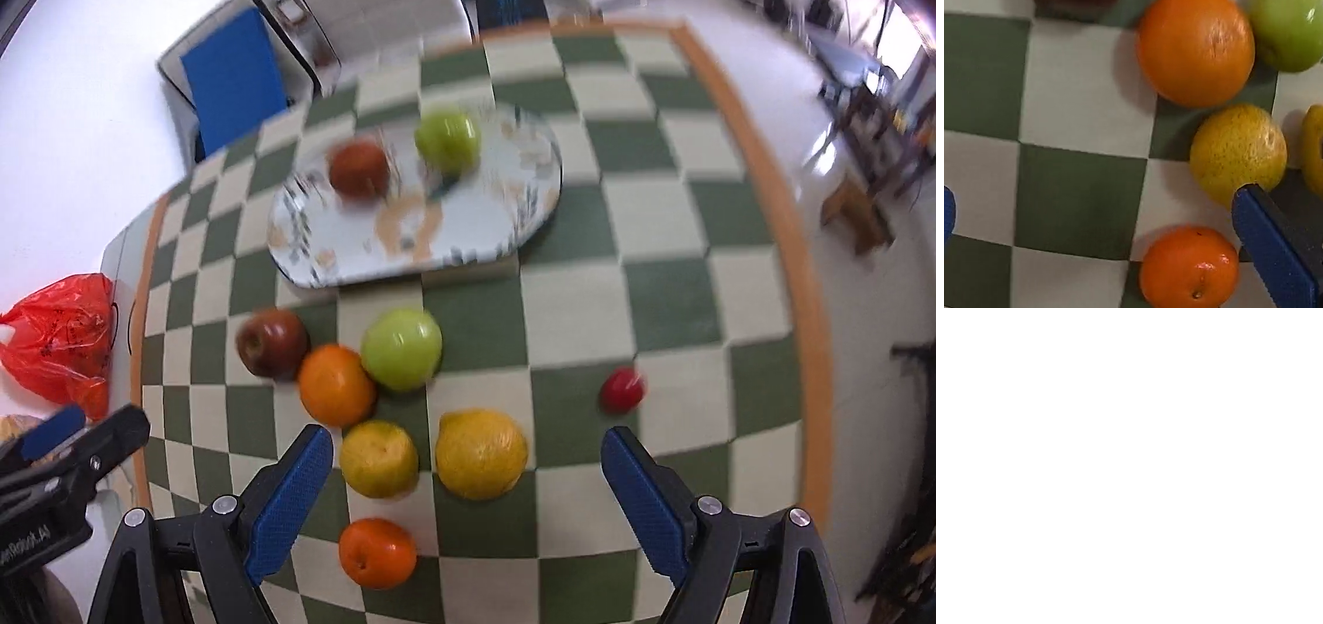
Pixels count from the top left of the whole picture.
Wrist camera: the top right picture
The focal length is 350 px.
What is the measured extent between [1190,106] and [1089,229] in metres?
0.107

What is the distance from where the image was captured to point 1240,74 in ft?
0.554

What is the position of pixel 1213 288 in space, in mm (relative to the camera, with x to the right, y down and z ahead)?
(49, 82, 197)

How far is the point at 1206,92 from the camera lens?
16.9cm

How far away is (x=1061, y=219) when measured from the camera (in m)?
0.225

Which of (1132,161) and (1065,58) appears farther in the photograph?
(1132,161)

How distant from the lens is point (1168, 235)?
0.216 metres

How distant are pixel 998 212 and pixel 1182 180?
122 mm

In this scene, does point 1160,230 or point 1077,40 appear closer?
point 1077,40

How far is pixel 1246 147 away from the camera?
0.570ft

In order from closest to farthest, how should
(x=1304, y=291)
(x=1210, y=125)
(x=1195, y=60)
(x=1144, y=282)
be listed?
(x=1304, y=291)
(x=1195, y=60)
(x=1210, y=125)
(x=1144, y=282)

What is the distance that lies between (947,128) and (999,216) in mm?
67

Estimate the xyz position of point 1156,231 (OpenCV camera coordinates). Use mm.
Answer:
(16, 53, 235)

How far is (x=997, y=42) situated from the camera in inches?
7.52

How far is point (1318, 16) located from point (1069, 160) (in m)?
0.168

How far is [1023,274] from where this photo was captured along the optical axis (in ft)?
0.770

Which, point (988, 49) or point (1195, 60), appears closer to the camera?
point (1195, 60)

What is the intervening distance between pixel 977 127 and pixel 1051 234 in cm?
8.6

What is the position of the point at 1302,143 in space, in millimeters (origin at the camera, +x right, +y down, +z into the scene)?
(110, -3, 209)

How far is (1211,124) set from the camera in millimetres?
185

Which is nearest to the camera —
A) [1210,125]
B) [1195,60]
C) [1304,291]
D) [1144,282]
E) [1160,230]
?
[1304,291]

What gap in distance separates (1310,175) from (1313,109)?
43 mm

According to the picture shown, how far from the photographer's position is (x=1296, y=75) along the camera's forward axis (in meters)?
0.218
